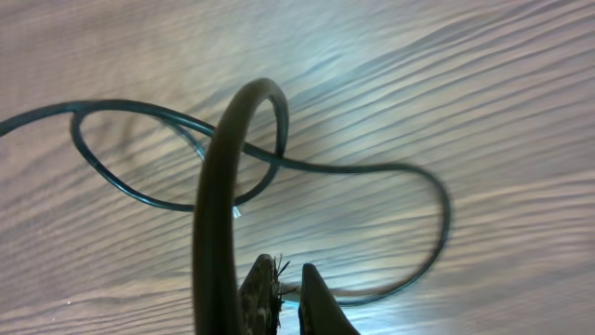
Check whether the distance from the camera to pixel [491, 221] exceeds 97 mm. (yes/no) yes
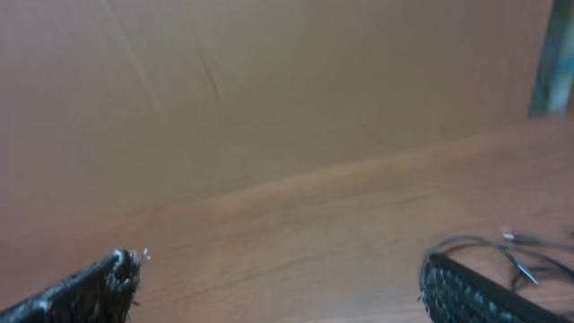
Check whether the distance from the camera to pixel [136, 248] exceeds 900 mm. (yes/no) no
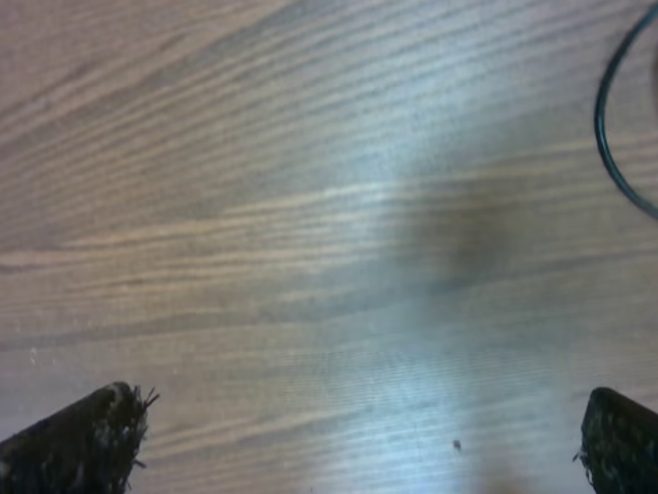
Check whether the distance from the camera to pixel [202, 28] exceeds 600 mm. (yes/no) no
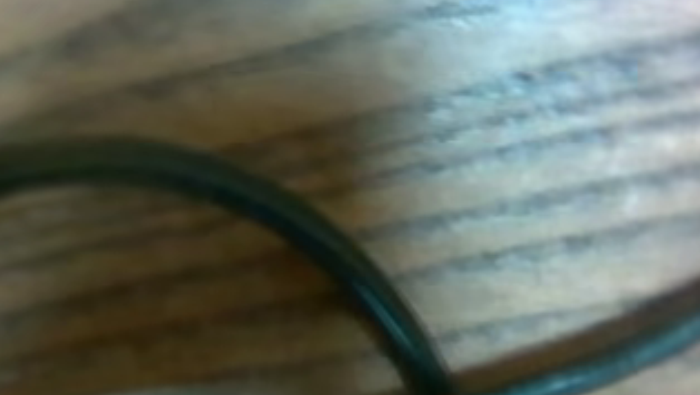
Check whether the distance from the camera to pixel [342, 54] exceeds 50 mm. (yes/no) yes
